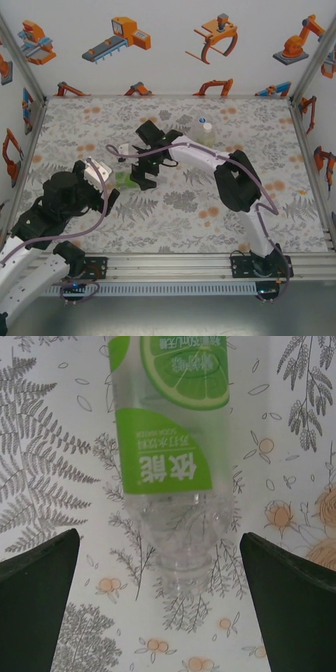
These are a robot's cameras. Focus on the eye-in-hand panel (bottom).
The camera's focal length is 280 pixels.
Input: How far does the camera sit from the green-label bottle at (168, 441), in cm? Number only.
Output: 12.5
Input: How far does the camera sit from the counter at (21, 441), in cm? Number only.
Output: 18.5
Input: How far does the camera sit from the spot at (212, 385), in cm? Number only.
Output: 12.1
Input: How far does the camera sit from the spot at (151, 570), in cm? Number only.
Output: 20.1
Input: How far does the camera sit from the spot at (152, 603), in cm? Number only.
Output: 20.7
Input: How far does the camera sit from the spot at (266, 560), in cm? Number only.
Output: 11.5
